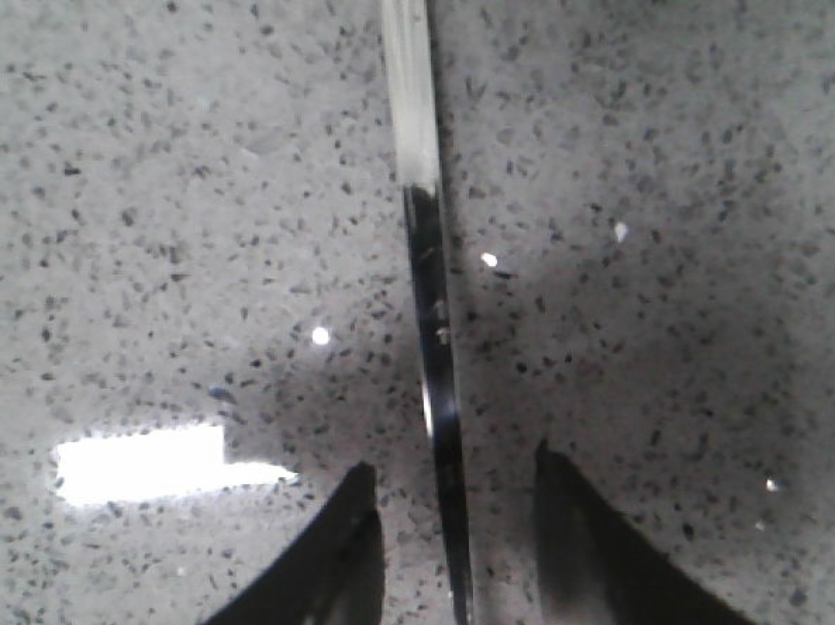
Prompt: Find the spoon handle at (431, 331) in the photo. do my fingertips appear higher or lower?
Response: lower

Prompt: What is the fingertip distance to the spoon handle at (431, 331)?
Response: 39 mm

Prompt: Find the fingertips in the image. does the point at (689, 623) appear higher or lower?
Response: lower

